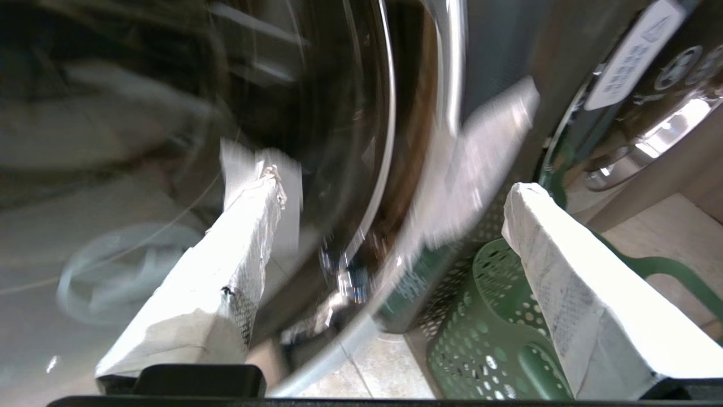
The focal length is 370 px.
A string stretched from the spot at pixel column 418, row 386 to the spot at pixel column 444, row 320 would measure 19.6 centimeters.
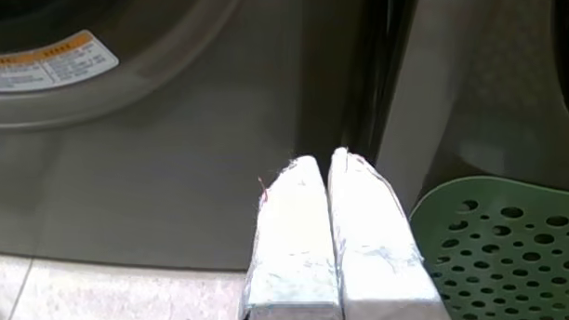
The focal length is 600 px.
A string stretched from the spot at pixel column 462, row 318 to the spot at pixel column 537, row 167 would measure 24.9 centimeters.
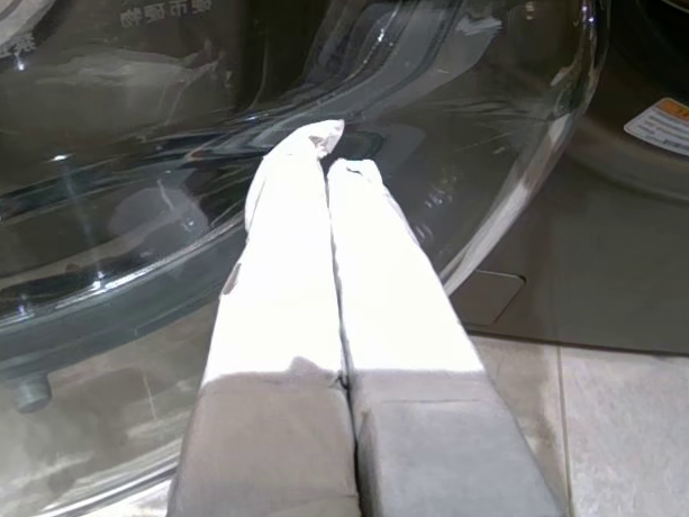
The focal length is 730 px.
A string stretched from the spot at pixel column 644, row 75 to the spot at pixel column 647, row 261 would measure 20.2 centimeters.
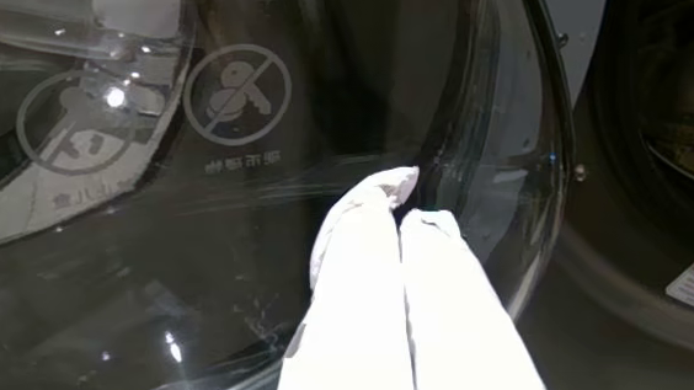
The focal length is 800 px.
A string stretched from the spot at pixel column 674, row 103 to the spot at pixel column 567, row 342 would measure 25.1 centimeters.
